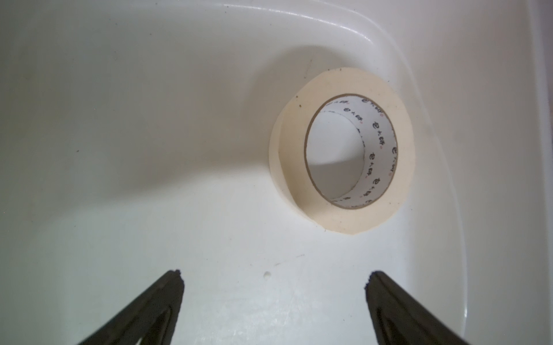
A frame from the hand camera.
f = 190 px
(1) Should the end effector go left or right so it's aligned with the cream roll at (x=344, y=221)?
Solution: Right
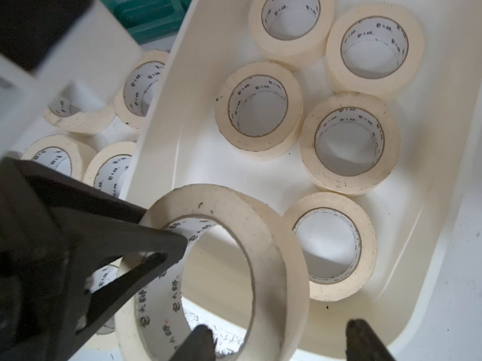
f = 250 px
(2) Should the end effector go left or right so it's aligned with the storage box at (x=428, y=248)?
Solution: Right
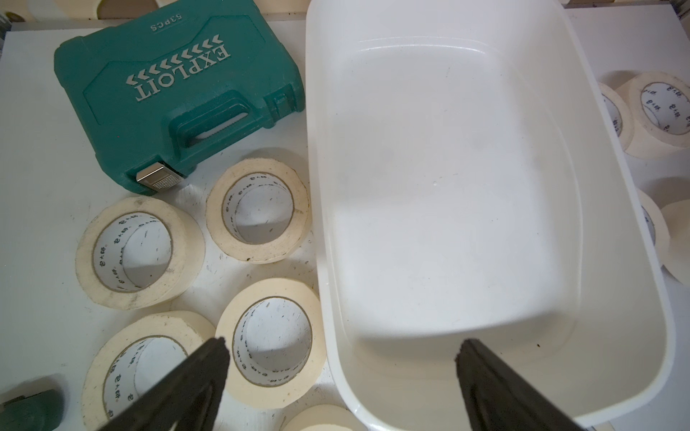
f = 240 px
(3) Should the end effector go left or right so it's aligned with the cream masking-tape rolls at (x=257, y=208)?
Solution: Left
